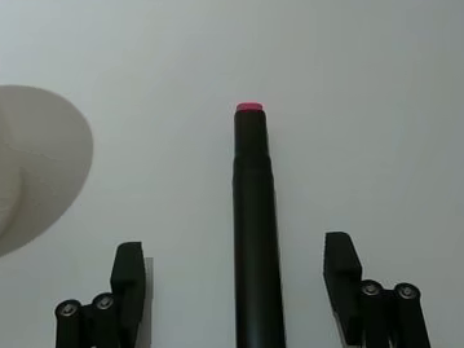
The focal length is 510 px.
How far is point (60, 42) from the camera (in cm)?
26.6
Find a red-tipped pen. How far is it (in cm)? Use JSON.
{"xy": [252, 177], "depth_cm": 19.1}
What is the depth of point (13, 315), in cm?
17.6
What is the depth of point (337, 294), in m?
0.153
